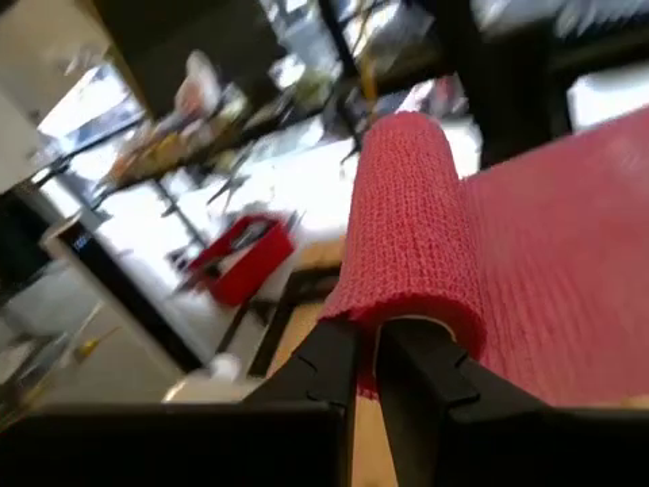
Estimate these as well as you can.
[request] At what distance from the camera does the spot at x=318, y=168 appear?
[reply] The depth at the spot at x=318, y=168 is 3.58 metres.
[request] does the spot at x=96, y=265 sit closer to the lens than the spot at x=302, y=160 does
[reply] yes
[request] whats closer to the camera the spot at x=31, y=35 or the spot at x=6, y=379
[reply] Out of the spot at x=31, y=35 and the spot at x=6, y=379, closest to the camera is the spot at x=6, y=379.
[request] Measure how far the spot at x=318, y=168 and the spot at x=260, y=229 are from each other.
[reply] In the real scene, the spot at x=318, y=168 and the spot at x=260, y=229 are separated by 1.05 metres, point to point.
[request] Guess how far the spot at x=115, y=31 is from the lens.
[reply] The distance between the lens and the spot at x=115, y=31 is 3.42 metres.
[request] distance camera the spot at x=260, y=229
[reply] The depth of the spot at x=260, y=229 is 2.74 metres.
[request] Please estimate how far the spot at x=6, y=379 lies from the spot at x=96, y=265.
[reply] The distance from the spot at x=6, y=379 to the spot at x=96, y=265 is 2.01 metres.
